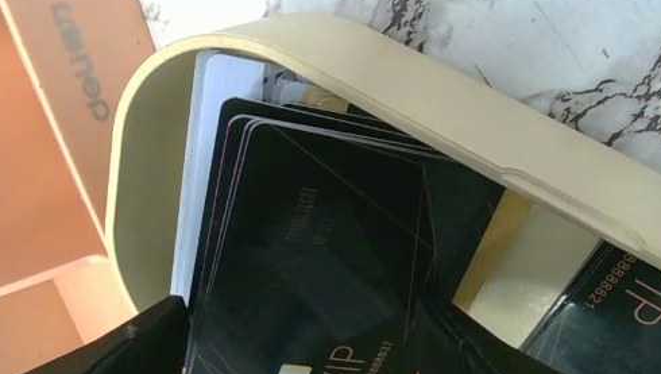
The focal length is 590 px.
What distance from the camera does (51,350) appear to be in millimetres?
207

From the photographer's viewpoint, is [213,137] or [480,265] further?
[480,265]

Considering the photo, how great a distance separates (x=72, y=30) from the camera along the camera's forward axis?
0.16m

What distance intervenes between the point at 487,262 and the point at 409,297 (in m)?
0.02

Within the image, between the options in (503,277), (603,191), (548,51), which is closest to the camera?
(603,191)

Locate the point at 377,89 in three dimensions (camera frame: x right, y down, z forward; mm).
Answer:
(8, -18, 109)

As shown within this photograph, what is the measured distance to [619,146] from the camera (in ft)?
0.43

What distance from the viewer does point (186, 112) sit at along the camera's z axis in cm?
14.6

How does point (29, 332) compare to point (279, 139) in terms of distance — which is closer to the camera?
point (279, 139)

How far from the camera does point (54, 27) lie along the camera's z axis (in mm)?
151

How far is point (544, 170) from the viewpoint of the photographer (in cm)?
10.2

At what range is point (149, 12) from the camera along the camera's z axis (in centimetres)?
17.6

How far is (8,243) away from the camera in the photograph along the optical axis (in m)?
0.20

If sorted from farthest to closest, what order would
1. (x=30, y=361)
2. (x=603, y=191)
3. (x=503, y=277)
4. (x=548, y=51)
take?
(x=30, y=361) → (x=503, y=277) → (x=548, y=51) → (x=603, y=191)

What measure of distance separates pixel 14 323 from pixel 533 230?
0.17 m

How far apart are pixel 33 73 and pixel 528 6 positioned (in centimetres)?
11.7

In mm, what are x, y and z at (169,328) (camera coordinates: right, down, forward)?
(-35, 31, 126)

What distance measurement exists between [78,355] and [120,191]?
0.183 feet

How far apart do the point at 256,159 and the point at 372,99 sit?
28 mm

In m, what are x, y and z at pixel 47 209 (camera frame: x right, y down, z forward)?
(-0.103, 0.008, 0.211)

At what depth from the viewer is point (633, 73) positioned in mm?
124

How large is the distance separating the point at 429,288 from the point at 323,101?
50 mm

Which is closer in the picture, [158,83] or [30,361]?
[158,83]
